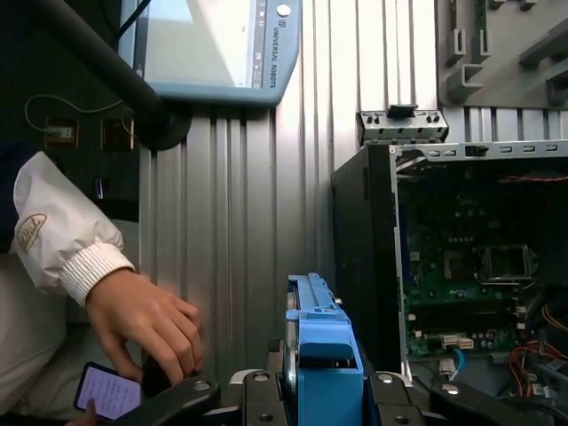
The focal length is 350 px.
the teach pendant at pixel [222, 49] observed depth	44.9 centimeters
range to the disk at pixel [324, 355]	11.8 centimeters
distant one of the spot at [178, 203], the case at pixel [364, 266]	the spot at [178, 203]
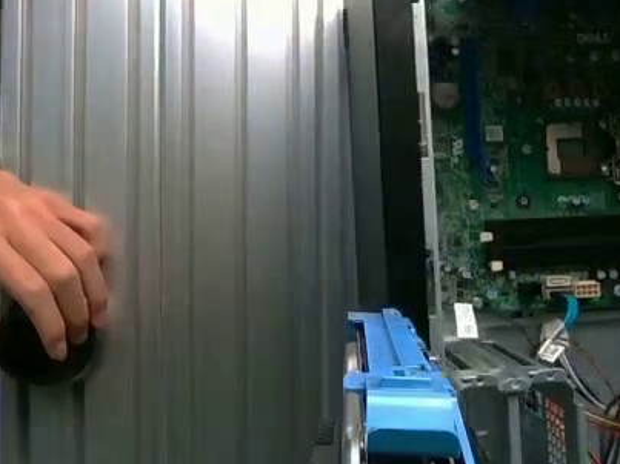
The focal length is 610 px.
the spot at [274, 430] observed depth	45.6 centimeters
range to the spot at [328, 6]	45.7 centimeters
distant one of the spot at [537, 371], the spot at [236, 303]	the spot at [236, 303]
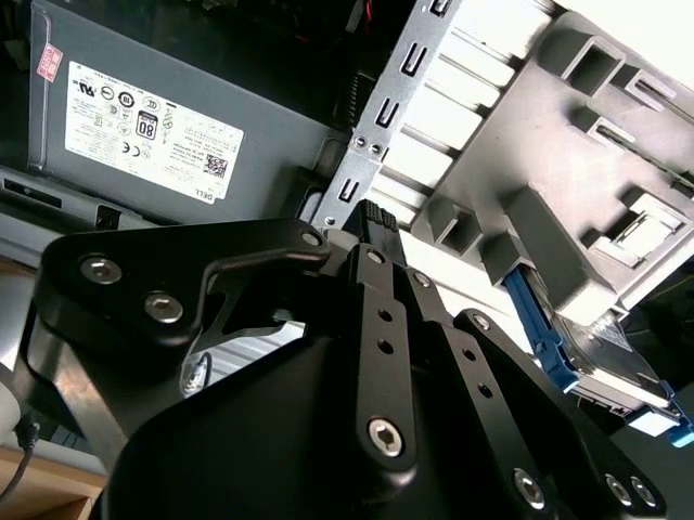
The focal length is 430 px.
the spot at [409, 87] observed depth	16.5 centimeters
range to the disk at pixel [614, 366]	29.5 centimeters
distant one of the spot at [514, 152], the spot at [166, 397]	the spot at [514, 152]
